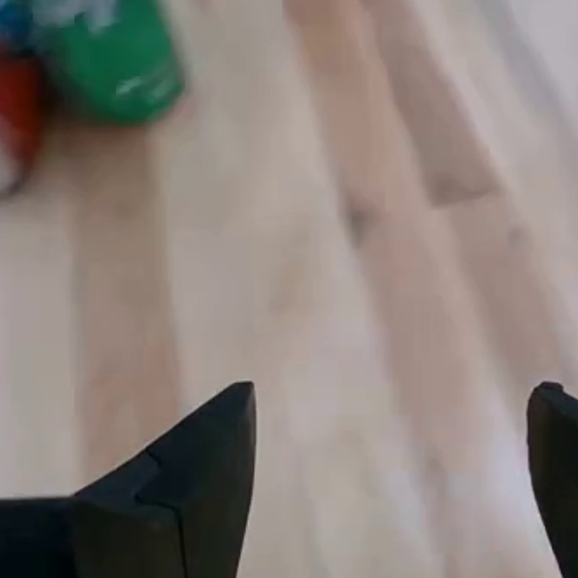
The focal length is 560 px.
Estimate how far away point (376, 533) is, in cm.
21.4
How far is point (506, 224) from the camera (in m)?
0.269
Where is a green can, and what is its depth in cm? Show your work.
Location: (104, 37)
Edge pixels: (45, 61), (177, 61)
Size in pixels = 177 - 45 = 132 px
Actual size: about 6.0 cm
Depth = focal length * actual size / size in pixels = 560 * 6.0 / 132 = 25.5 cm
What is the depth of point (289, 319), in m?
0.254
